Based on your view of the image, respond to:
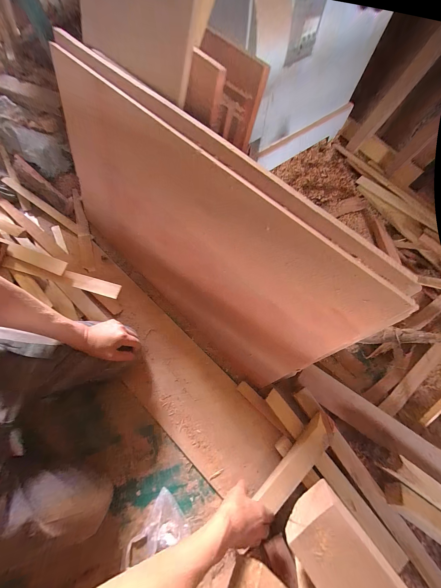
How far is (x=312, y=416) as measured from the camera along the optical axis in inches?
21.03

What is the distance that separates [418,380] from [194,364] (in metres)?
0.691

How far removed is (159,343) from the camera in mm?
669

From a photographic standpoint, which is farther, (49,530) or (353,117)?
(353,117)

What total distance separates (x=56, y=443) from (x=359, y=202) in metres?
1.328

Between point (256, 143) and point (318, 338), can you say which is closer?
point (318, 338)

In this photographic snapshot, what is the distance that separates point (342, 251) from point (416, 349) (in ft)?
1.958

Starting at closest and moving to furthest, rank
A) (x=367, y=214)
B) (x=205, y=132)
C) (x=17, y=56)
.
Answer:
(x=205, y=132), (x=367, y=214), (x=17, y=56)

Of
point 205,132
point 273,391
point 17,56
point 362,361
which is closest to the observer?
point 205,132

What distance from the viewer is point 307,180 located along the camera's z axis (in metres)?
0.899

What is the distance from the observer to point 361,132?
36.44 inches

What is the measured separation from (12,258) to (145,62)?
66.2cm

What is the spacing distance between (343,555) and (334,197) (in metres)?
1.026

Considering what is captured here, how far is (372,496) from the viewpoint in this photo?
1.602 ft

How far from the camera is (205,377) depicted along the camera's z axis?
63.8 centimetres

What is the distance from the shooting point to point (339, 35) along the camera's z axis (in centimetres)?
59.7

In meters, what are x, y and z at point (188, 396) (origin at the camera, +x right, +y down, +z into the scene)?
(-0.095, 0.305, 0.615)

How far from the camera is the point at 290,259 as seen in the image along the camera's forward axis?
363 mm

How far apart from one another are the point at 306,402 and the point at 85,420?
61.5cm

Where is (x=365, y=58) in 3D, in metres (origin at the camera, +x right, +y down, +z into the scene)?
(0.557, -0.903, 0.791)

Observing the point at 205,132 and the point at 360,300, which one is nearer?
the point at 360,300

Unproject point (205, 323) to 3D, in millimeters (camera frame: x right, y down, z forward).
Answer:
(-49, 94, 660)

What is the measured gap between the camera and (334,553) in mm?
368
